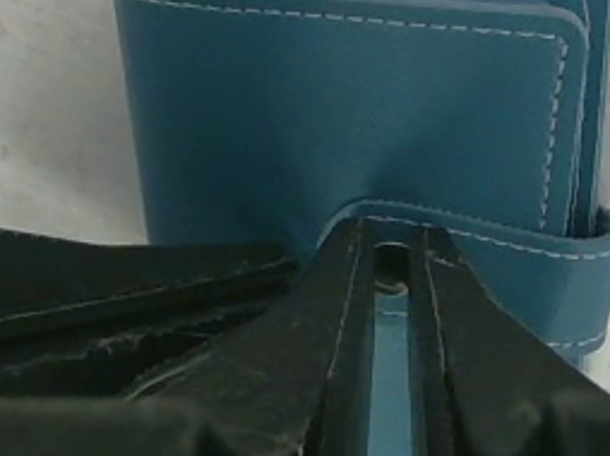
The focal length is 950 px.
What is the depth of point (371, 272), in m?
0.13
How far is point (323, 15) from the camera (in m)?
0.14
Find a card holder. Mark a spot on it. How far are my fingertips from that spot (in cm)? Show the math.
Where the fingertips would meet: at (391, 243), depth ~ 14.9 cm
Card holder: at (315, 85), depth ~ 14.4 cm
Forward = object depth - fingertip depth = 14.4 - 14.9 = -0.5 cm
Right of the fingertips ~ -1.1 cm
Down from the fingertips ~ -2.5 cm
Distance = sqrt(forward**2 + right**2 + down**2) = sqrt((-0.5)**2 + (-1.1)**2 + (-2.5)**2) = 2.8 cm
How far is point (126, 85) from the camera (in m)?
0.15
